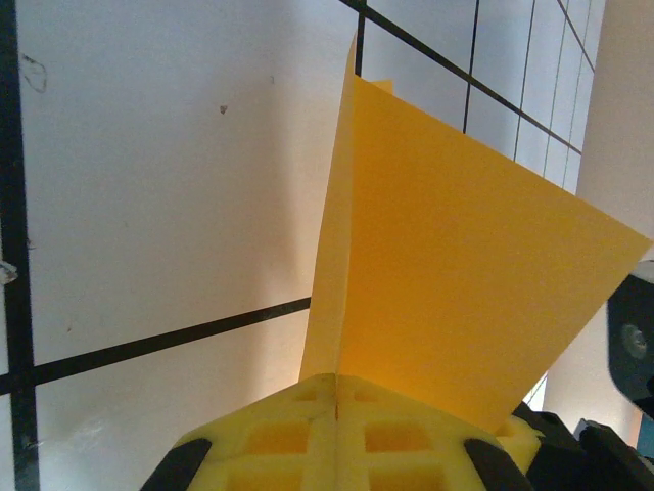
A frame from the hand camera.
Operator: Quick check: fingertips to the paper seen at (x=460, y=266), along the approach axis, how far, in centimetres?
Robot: 1.9 cm.
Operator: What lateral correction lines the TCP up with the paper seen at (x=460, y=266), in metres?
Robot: Right by 0.032 m.
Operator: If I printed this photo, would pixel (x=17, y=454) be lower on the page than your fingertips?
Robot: Yes.
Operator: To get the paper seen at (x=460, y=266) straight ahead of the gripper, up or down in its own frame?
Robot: Up.
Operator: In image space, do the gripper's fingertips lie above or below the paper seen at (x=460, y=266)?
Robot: Below.
